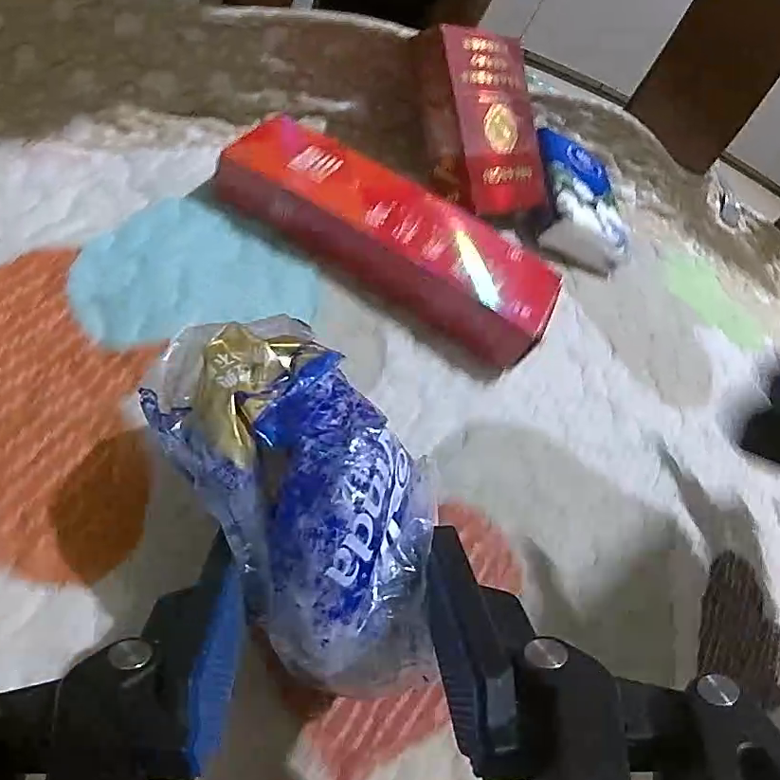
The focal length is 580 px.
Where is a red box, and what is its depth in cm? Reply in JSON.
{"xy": [339, 204], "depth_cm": 19.9}
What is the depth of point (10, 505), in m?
0.140
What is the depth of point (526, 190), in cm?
25.0
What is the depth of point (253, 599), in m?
0.101
